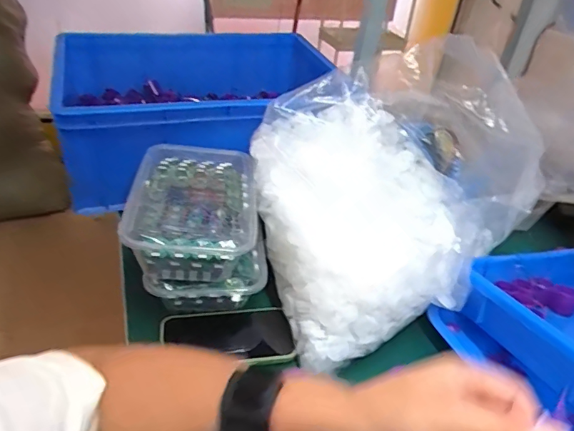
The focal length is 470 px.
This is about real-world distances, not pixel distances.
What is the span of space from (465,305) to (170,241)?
341 mm

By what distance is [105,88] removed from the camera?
0.902 m

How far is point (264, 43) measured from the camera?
3.037 feet

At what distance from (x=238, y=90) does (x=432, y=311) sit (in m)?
0.599

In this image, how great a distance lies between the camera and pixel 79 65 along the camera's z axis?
0.825m

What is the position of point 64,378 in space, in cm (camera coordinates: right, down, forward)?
(-14.8, 10.9, 31.2)

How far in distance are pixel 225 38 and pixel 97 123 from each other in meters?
0.358

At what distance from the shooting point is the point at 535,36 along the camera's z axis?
2.156 meters

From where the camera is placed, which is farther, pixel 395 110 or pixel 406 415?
pixel 395 110

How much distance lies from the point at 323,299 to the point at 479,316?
0.189 m

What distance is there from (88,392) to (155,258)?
0.634 feet

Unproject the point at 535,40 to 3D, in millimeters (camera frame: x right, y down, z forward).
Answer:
(1155, -816, 2181)

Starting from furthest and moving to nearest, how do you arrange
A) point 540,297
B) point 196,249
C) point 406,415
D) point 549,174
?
point 549,174 → point 540,297 → point 196,249 → point 406,415

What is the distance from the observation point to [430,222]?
547mm

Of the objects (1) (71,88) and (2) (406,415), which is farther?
(1) (71,88)

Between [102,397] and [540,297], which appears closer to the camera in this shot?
[102,397]

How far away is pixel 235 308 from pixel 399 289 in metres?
0.196

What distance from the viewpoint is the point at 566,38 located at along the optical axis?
2091mm

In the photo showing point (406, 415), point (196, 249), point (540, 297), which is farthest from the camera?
point (540, 297)

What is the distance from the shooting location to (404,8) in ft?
7.839

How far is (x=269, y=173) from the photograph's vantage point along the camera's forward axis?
1.862 ft

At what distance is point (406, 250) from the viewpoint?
52.4 cm

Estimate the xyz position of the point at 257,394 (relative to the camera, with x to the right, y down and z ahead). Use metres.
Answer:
(-0.019, 0.114, 0.298)
